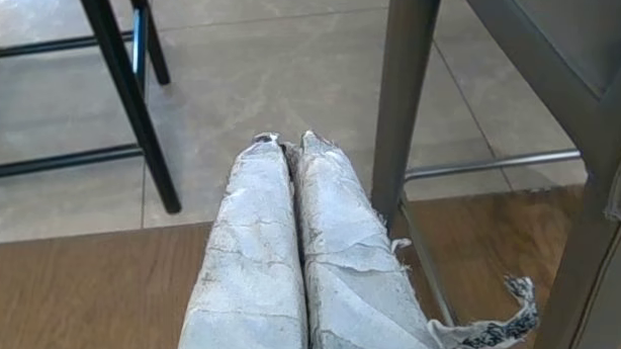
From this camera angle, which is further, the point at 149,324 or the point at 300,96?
the point at 300,96

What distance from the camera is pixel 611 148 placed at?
1.139 ft

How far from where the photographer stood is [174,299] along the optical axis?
94.3 cm

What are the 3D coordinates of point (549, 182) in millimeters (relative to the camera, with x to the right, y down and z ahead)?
(384, 14, 1123)

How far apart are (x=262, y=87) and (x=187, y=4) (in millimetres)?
389

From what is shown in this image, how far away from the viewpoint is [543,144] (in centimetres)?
118.9

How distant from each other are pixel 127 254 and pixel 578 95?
30.37 inches

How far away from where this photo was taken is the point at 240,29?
4.800 feet

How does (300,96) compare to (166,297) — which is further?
(300,96)

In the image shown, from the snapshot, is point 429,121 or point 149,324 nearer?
point 149,324

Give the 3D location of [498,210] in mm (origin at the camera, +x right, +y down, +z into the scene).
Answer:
(289, 58, 1073)

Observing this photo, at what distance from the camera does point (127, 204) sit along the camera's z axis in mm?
1069

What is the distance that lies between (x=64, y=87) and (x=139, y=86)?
465mm

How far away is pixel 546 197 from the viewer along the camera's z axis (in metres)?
1.10

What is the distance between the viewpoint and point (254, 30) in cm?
146.2

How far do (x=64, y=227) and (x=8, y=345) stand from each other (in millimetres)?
226

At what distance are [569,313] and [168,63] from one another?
1.10 m

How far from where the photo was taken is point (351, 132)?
120.6cm

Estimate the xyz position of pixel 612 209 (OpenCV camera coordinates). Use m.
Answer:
(0.152, 0.018, 0.355)

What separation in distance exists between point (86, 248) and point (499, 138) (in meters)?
0.73

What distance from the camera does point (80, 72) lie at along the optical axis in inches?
52.78
